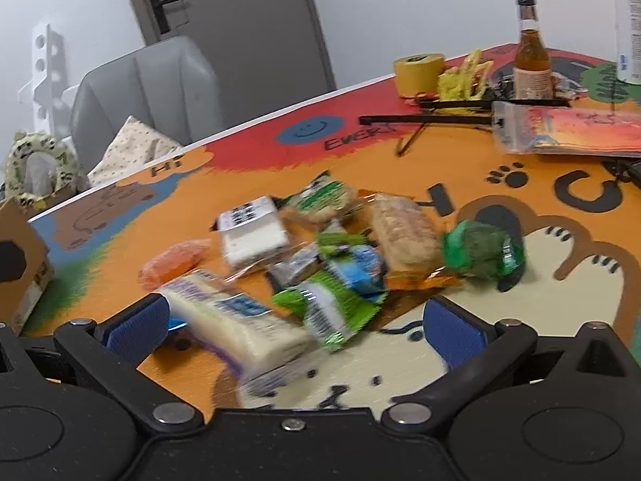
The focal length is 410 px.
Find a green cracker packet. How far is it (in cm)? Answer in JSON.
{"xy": [331, 310], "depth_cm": 23.0}
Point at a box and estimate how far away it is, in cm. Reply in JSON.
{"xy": [5, 301], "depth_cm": 29.6}
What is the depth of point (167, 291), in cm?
27.1
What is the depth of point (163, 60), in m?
1.10
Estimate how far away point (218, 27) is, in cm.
187.0
